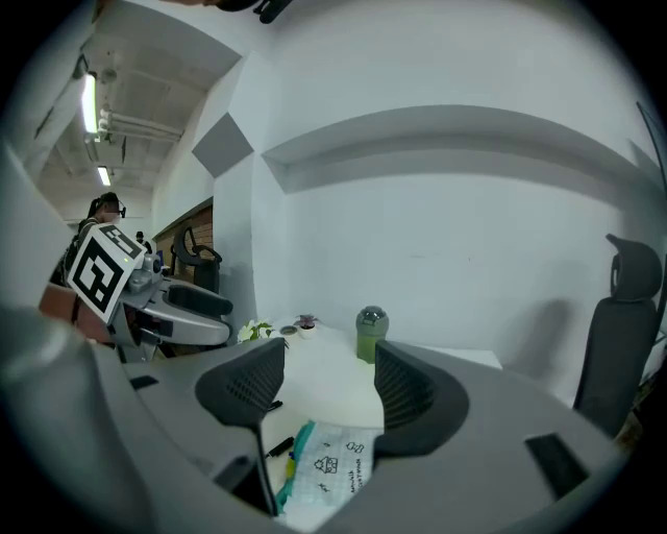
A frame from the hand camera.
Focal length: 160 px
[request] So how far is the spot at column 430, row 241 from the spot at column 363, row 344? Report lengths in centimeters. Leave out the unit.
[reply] 38.7
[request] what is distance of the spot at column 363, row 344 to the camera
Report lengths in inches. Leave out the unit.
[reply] 15.2
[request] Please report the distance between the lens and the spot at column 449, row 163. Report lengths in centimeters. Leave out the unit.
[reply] 40.0
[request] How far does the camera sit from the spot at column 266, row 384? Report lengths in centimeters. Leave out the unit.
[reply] 7.2
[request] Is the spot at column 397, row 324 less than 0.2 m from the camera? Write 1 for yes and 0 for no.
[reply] 0
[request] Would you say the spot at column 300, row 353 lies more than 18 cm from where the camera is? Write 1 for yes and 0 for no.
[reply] 1
